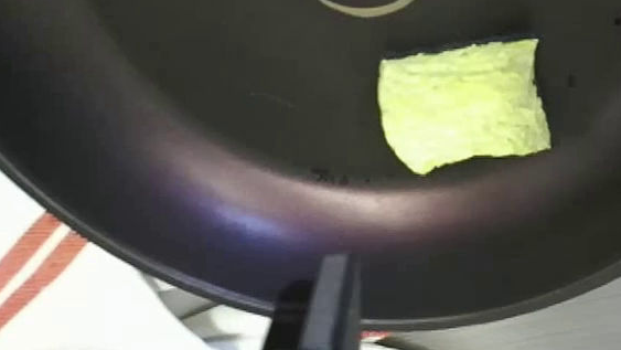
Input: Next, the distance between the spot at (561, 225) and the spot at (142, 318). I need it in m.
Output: 0.199 metres
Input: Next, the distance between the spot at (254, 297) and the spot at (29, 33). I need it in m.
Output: 0.137 metres
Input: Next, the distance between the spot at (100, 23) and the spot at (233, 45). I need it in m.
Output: 0.054 metres
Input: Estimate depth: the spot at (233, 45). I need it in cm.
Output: 33.9 centimetres
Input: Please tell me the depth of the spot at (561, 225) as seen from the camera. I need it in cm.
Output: 31.7 centimetres
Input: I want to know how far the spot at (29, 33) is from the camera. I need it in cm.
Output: 33.9 centimetres
